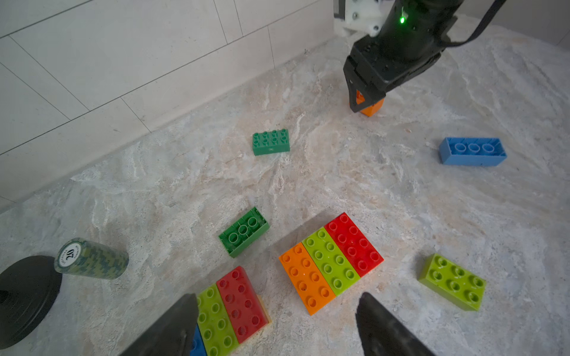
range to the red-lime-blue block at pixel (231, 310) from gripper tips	13.8 cm.
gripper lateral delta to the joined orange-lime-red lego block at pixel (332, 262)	Right by 5.9 cm.
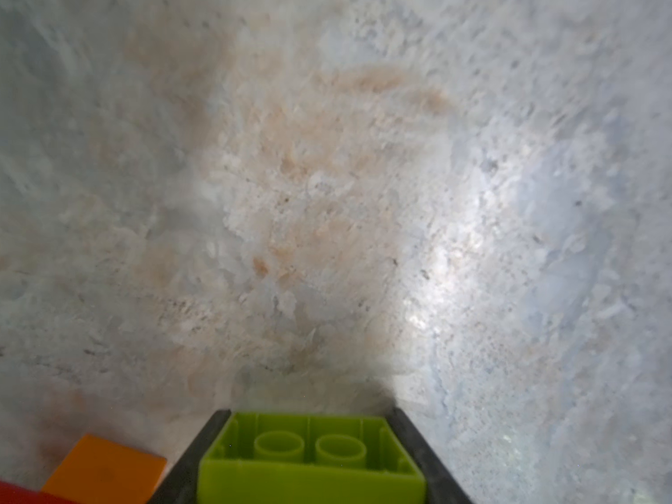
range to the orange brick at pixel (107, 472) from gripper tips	6.8 cm.
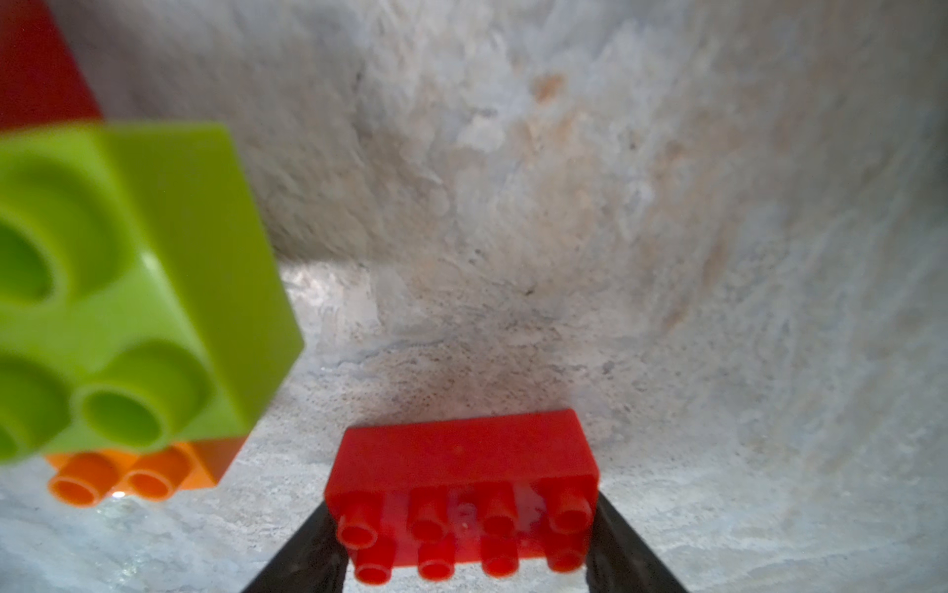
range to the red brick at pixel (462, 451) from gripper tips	2.4 cm.
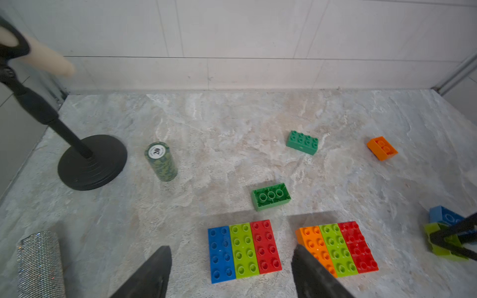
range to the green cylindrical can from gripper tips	20.8 cm.
